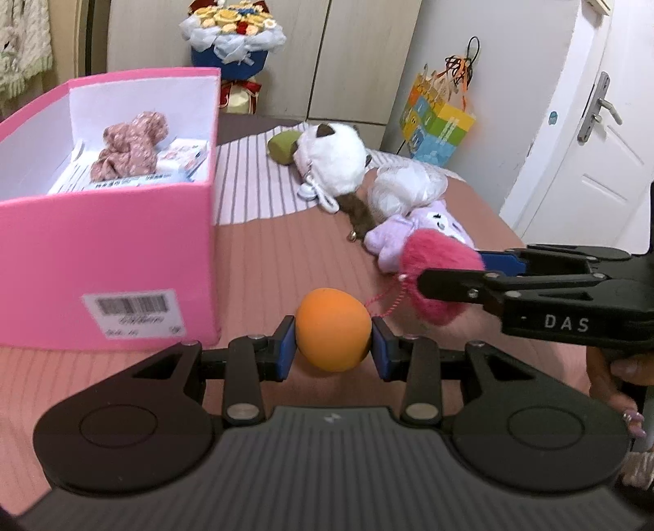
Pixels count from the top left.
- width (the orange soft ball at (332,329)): 3.4 cm
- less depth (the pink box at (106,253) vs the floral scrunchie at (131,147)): the pink box
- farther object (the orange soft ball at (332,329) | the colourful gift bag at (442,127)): the colourful gift bag
